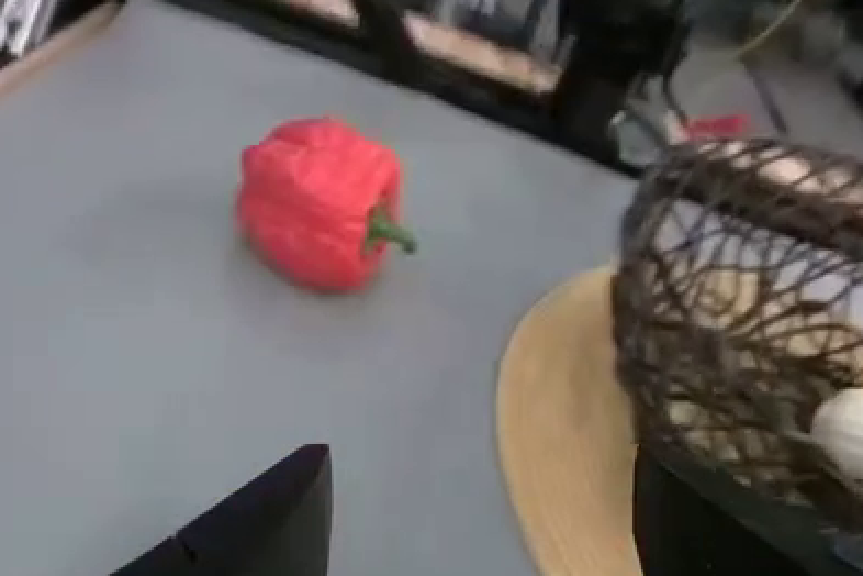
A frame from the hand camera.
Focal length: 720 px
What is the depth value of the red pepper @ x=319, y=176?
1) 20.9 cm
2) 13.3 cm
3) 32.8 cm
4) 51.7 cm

3

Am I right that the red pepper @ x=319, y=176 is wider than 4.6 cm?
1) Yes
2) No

1

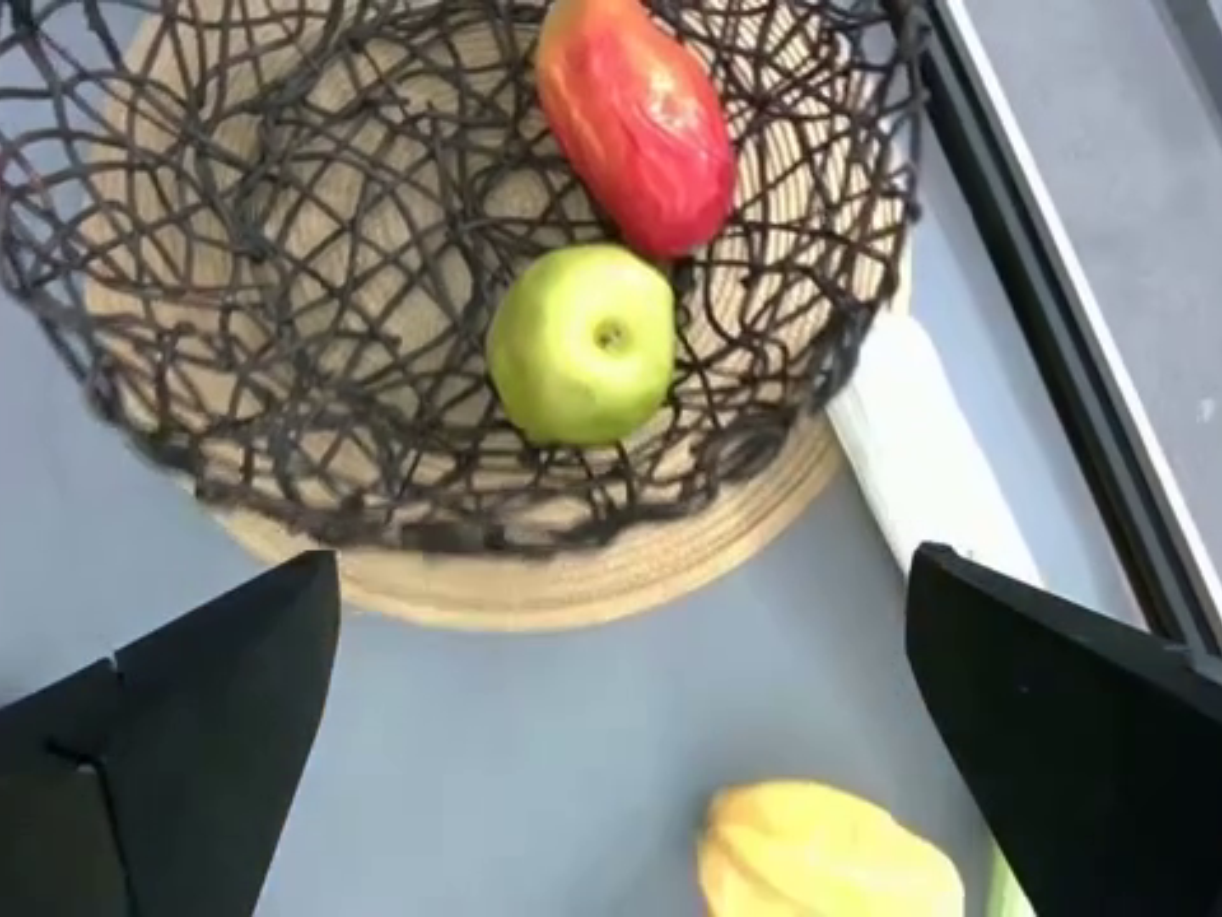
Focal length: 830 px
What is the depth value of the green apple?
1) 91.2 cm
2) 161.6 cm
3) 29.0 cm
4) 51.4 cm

3

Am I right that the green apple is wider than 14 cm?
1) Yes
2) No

2

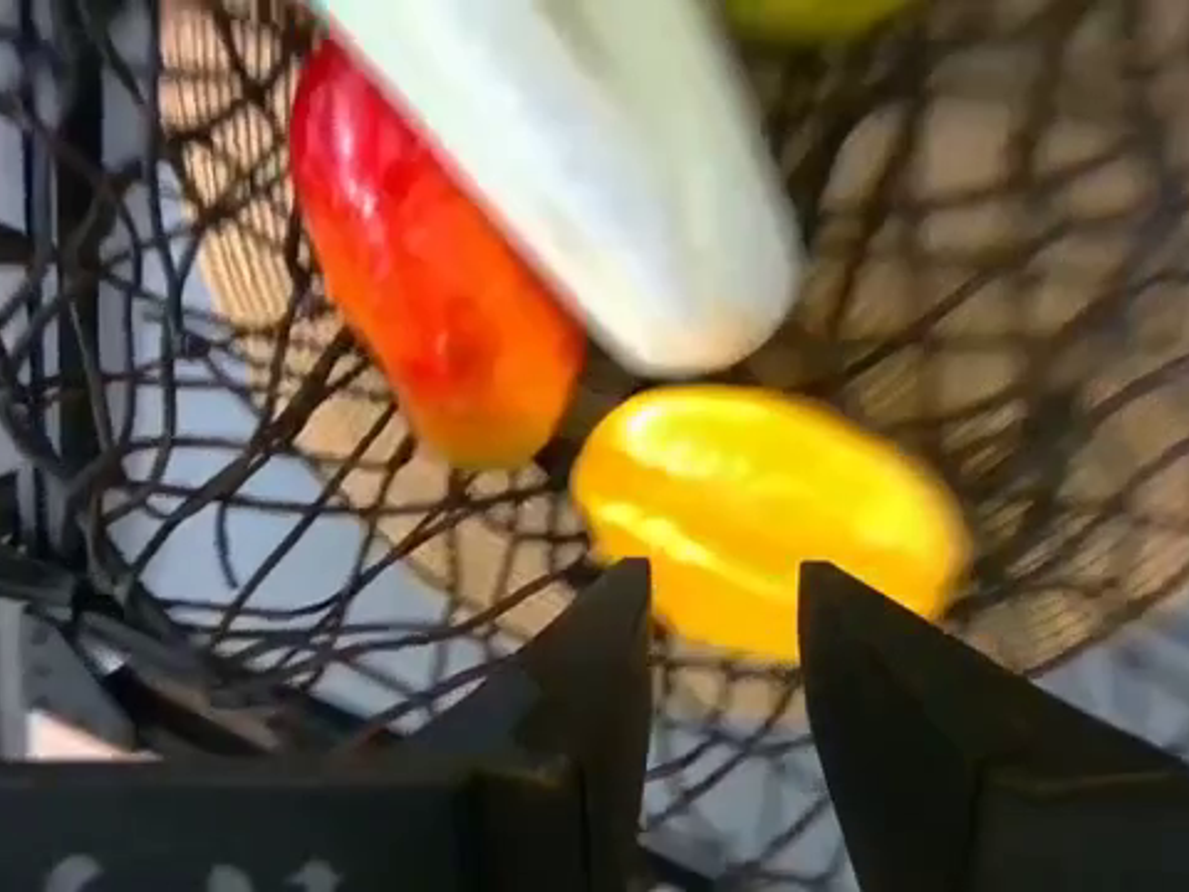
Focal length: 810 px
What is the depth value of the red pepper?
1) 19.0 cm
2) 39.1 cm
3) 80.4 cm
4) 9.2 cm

1

